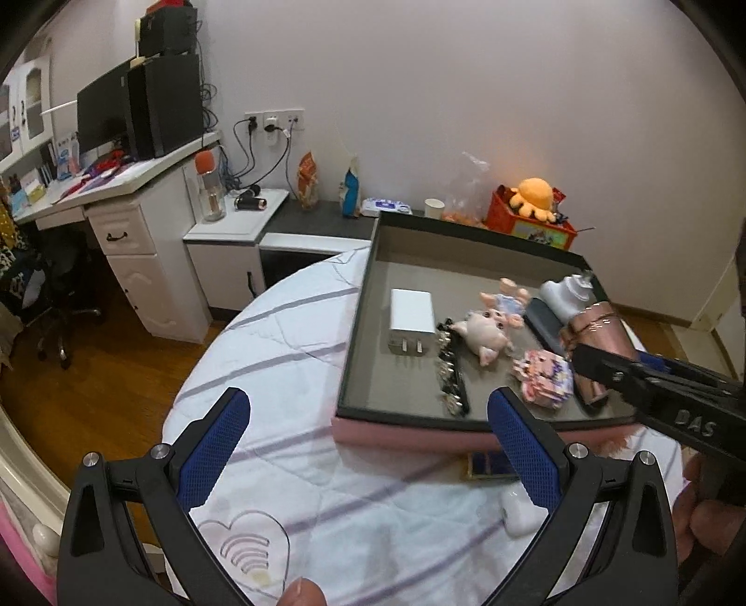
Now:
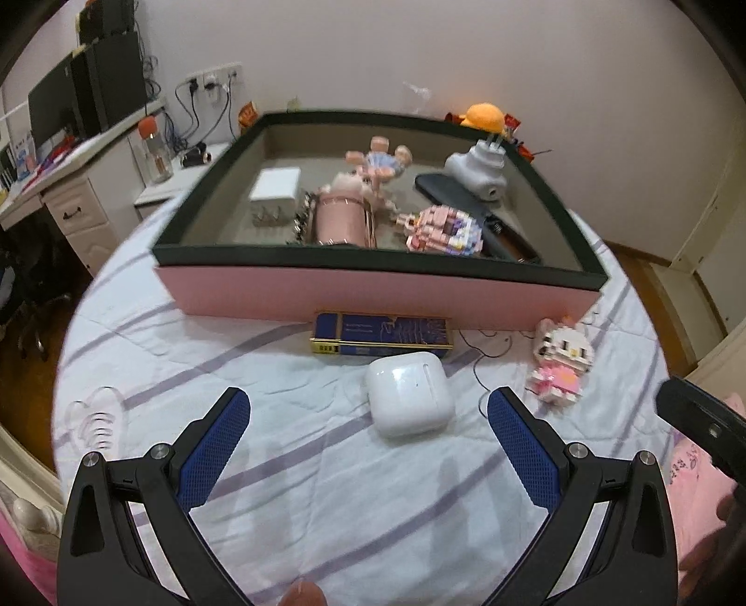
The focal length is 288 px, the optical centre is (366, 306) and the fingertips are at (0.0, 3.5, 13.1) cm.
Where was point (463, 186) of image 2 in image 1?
[555, 315]
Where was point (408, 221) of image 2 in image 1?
[523, 368]
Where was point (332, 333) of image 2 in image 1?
[483, 470]
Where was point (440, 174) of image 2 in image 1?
[536, 298]
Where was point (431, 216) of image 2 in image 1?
[541, 365]
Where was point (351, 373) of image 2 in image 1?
[490, 493]
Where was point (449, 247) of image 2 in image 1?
[555, 395]
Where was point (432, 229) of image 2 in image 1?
[544, 379]
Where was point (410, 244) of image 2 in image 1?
[527, 392]
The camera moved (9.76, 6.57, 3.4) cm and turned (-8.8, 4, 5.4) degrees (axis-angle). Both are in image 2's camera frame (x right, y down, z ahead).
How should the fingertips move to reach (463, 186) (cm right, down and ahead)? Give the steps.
Same point in image 1: (555, 315)
Lens distortion: too large to triangulate
Depth by eye ≈ 25.8 cm
Right of the camera ≈ 9.7 cm
Down from the camera ≈ -12.0 cm
From the fingertips = (right, down, depth) - fingertips = (9.7, -12.0, 25.8) - (0.0, 3.5, 13.1) = (9.7, -15.5, 12.7) cm
Between the fingers? no
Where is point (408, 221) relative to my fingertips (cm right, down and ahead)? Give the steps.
Same point in image 1: (523, 368)
Lens distortion: too large to triangulate
Depth by eye ≈ 20.4 cm
Right of the camera ≈ 3.1 cm
Down from the camera ≈ -6.3 cm
From the fingertips = (right, down, depth) - fingertips = (3.1, -6.3, 20.4) - (0.0, 3.5, 13.1) = (3.1, -9.8, 7.3) cm
Between the fingers? no
